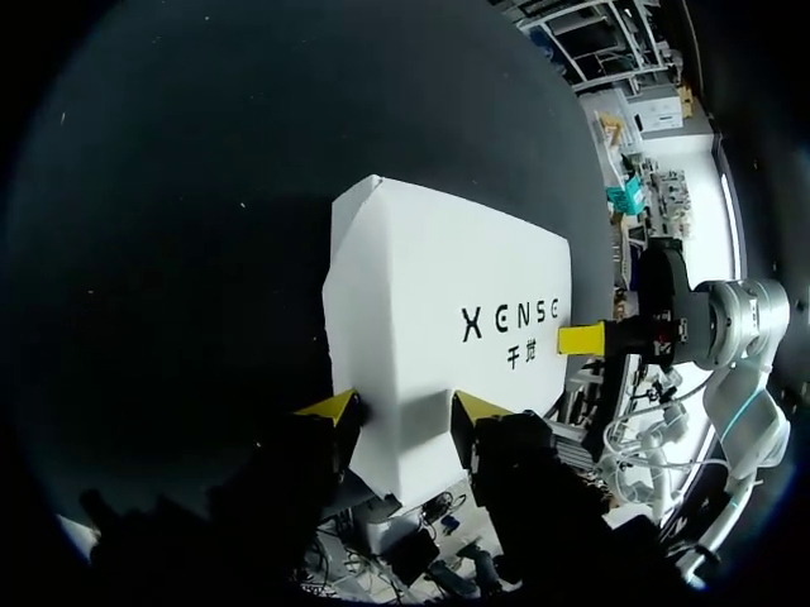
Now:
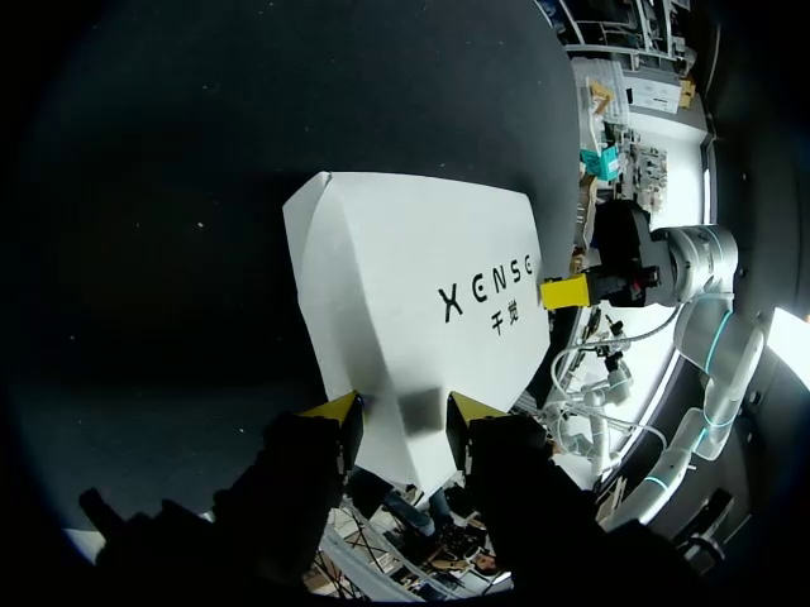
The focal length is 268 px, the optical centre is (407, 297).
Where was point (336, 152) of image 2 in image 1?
[382, 164]
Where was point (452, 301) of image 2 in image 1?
moved
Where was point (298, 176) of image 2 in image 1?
[346, 181]
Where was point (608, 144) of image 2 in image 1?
[629, 176]
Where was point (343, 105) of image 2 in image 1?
[383, 125]
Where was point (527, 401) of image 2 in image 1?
[582, 458]
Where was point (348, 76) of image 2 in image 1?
[385, 102]
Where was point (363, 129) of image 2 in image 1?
[404, 147]
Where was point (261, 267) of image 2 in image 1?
[307, 263]
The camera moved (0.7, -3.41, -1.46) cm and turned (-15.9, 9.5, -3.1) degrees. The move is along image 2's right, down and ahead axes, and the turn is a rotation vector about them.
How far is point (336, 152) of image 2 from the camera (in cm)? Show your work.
Same point in image 1: (382, 164)
Lens distortion: too large to triangulate
Estimated depth ≈ 12.1 cm
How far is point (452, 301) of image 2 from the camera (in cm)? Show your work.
Same point in image 1: it moved, so can't triangulate
Estimated depth ≈ 11.5 cm
